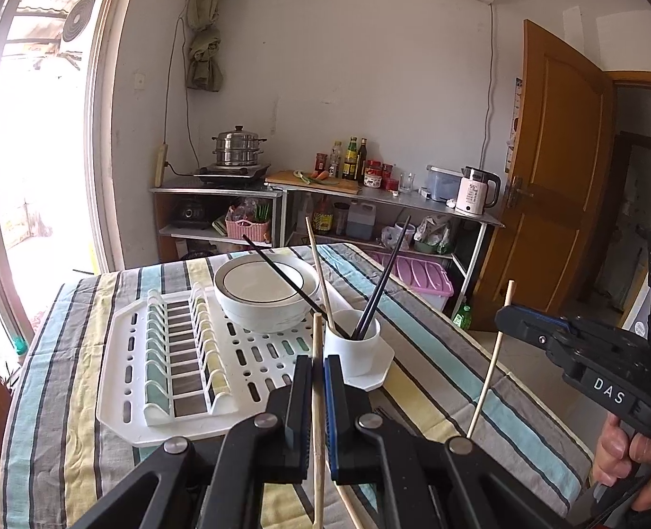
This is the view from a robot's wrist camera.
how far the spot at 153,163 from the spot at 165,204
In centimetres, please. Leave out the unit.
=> 27
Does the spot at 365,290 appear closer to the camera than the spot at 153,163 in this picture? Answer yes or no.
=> yes
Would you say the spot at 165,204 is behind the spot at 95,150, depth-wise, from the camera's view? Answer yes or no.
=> yes
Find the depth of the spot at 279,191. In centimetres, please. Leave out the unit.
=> 133
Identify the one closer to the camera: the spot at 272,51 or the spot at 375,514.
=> spot at 375,514
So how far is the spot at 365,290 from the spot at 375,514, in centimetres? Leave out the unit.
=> 43
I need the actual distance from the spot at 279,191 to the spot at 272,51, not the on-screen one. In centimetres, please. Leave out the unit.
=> 99
